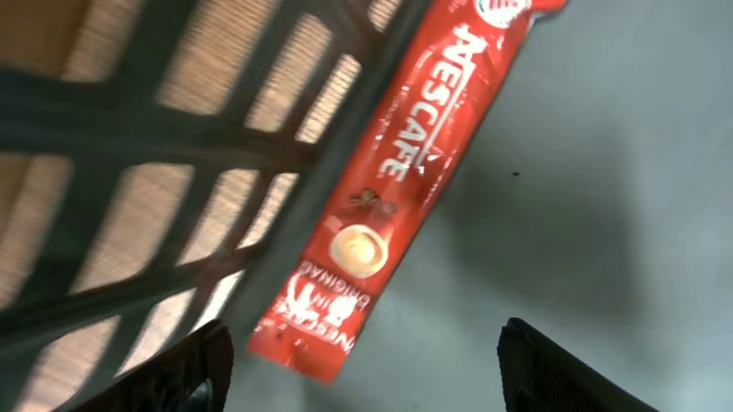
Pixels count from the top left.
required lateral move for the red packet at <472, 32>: Right
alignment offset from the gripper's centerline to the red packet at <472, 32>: 3.1 centimeters right / 7.1 centimeters up
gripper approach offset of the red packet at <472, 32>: 4.6 centimeters
